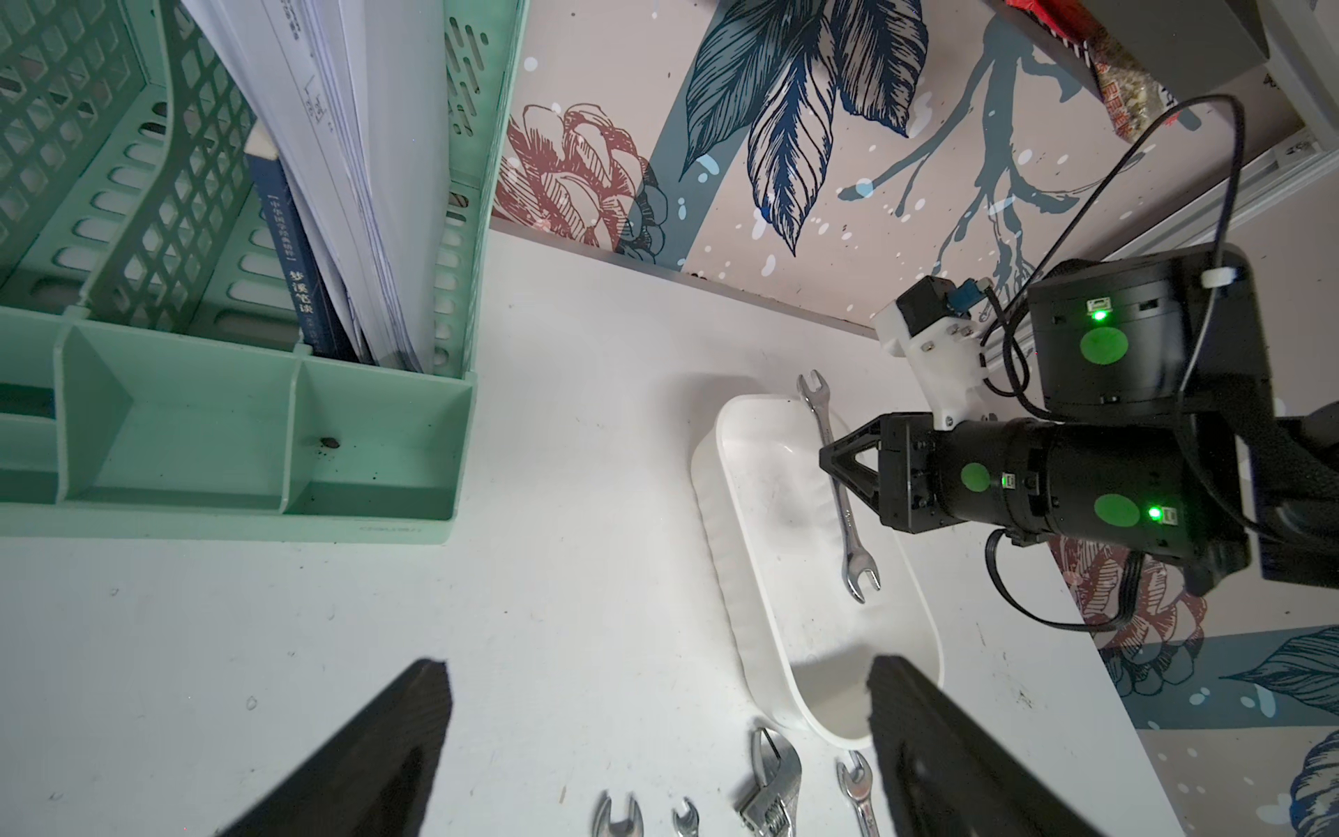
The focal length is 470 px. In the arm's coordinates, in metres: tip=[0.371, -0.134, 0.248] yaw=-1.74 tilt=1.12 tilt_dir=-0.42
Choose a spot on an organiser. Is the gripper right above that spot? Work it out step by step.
Organiser: at (178, 425)
Going straight down, the gripper lands at: (475, 721)
Error right in the image ≈ -0.183 m
Error up in the image ≈ 0.123 m
Image right, in the arm's axes = (cos(yaw), sin(yaw)) = (cos(-1.74), sin(-1.74)) = (-0.168, -0.986)
Image up, in the arm's axes = (-sin(yaw), cos(yaw)) = (0.986, -0.168)
Move = error right × image right + error up × image up = -0.183 × (-0.168, -0.986) + 0.123 × (0.986, -0.168) = (0.152, 0.160) m
Target = tip + move = (0.371, -0.134) + (0.152, 0.160) = (0.523, 0.026) m
Distance to move = √(0.152² + 0.160²) = 0.221 m
Lined up (within 0.02 m)? 0.221 ≥ 0.02, so no
